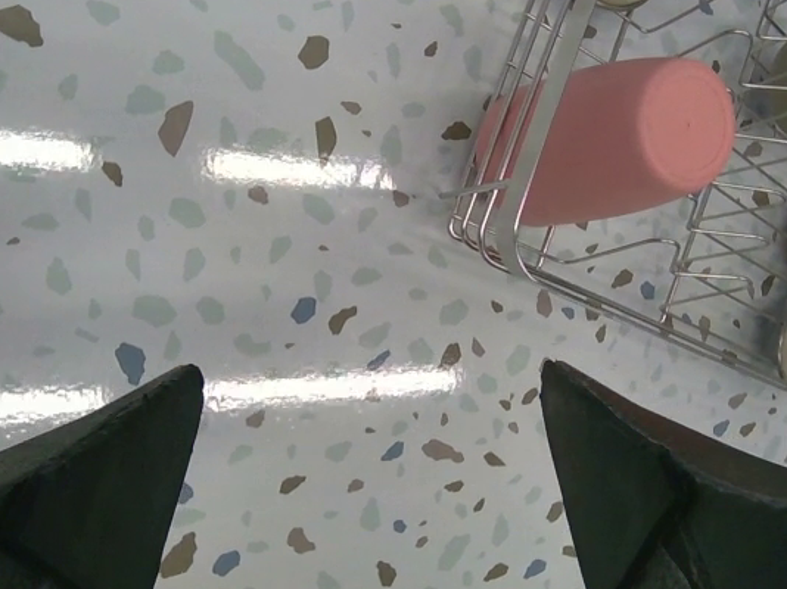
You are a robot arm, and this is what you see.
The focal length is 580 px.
Which side of the image centre is crowded by the rack at <708, 298>, left or right?
[A] left
[B] right
Answer: [B] right
Would a gripper starting at the left edge of the image have more or less risk of hitting the rack at <708, 298> than one at the right edge?
[A] less
[B] more
Answer: [A] less
Someone who gets it right says the pink cup is on which side of the gripper in the camera view, right or left?
[A] right
[B] left
Answer: [A] right
